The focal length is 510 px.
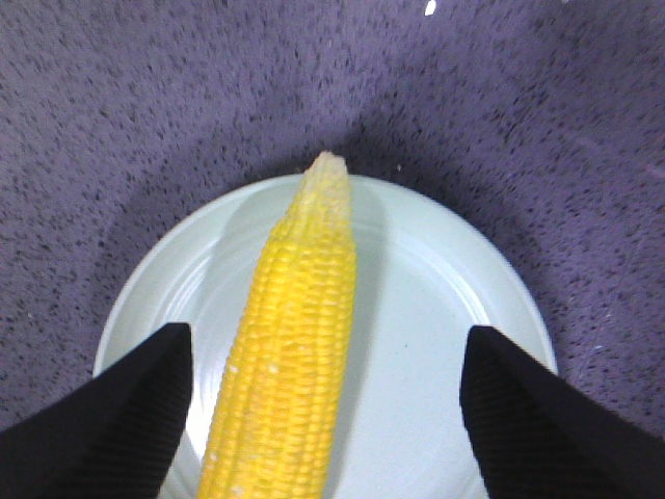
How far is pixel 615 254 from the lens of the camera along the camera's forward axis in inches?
9.37

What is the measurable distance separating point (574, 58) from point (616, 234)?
8.3cm

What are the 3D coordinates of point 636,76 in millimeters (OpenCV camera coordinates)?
(138, -73, 241)

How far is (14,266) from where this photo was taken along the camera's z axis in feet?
0.796

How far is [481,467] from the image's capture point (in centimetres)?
10.9

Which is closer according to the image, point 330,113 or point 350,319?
point 350,319

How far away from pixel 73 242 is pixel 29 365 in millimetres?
61

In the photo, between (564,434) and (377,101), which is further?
(377,101)

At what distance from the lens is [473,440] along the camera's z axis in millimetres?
113

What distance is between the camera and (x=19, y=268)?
24.3cm

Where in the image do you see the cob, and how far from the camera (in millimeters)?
[301, 323], 177 millimeters

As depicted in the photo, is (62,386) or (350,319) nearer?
(350,319)

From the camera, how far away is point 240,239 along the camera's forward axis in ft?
0.725

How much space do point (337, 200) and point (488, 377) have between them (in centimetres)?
8.5

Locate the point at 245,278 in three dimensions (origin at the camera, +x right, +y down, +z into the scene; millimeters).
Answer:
(-39, 19, 226)

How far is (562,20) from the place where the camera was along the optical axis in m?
0.240

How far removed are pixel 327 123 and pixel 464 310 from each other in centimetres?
10.4

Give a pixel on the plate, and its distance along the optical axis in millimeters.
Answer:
(436, 301), 228 millimeters

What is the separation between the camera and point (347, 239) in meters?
0.181
